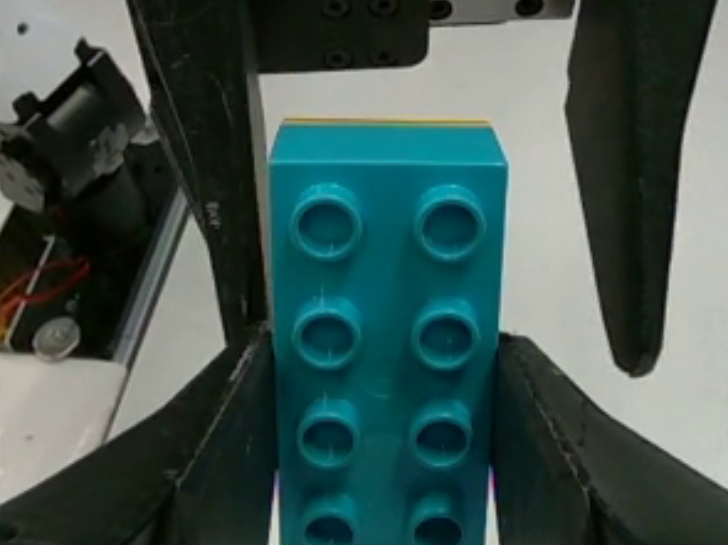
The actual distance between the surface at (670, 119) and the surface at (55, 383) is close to 20.1 inches.
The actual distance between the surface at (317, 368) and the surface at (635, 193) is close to 2.4 inches.
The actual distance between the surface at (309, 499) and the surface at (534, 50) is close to 23.8 inches.
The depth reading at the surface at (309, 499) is 5.7 inches.
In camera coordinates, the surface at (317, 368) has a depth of 5.4 inches.
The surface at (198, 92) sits 5.9 inches from the camera.
